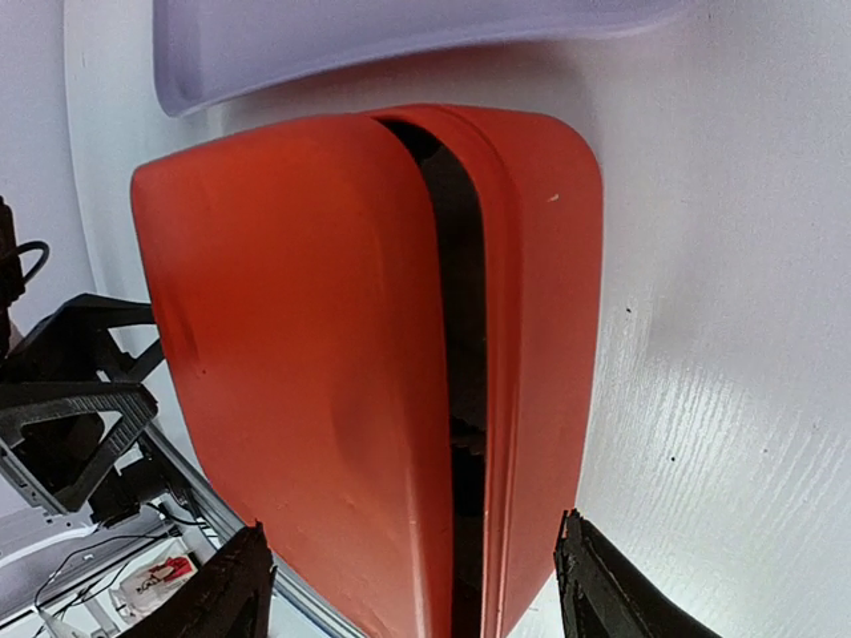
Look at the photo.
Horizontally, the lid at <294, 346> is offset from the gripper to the left.
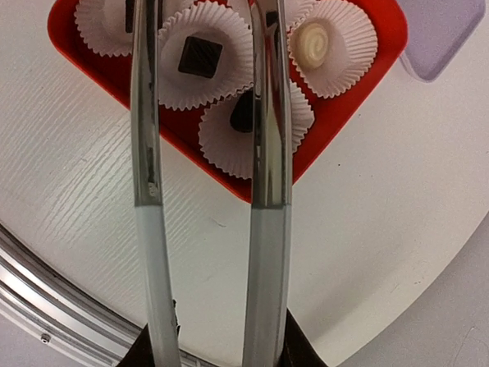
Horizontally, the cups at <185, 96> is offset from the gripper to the left.
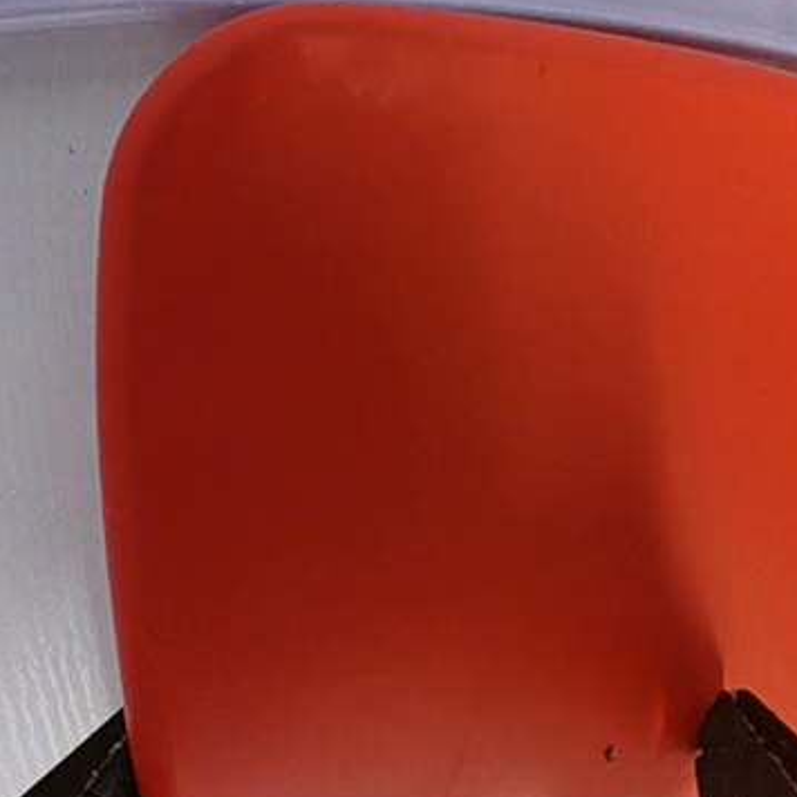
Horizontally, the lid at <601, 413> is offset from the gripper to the right.
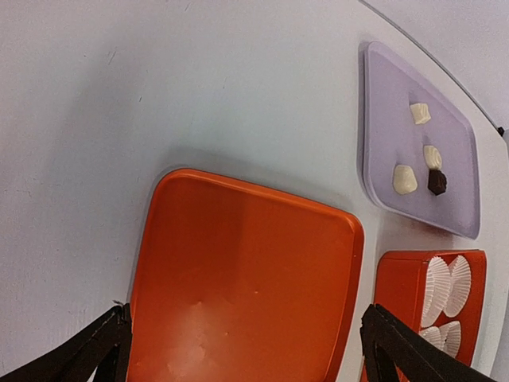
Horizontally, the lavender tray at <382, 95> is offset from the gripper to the right.
